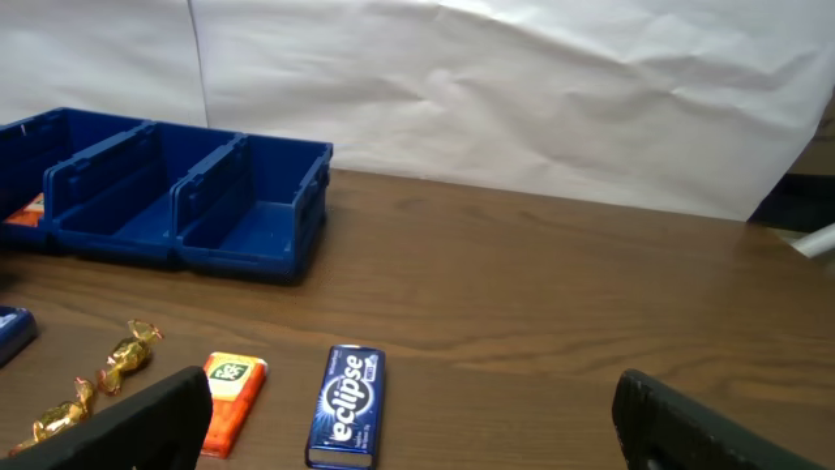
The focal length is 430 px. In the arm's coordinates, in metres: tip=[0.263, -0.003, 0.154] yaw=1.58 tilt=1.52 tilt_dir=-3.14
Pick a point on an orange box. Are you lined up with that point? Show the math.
Orange box: at (234, 400)
Spot straight below the gripper: below the image
Gap right in the image ~ -0.039 m
Gap up in the image ~ -0.008 m (measured in the arm's xy plane; from this camera angle, the point appears above the landing spot)
Image right, in the arm's axes = (cos(yaw), sin(yaw)) = (cos(1.58), sin(1.58)) = (-0.009, 1.000)
Image up, in the arm's axes = (-sin(yaw), cos(yaw)) = (-1.000, -0.009)
Move = gap right * image right + gap up * image up = -0.039 * (-0.009, 1.000) + (-0.008) * (-1.000, -0.009) = (0.008, -0.039) m
Target = tip + move = (0.263, -0.003) + (0.008, -0.039) = (0.271, -0.042) m
Length of the move = sqrt(0.008**2 + (-0.039)**2) = 0.040 m
Lined up (within 0.02 m)? 0.040 >= 0.02, so no
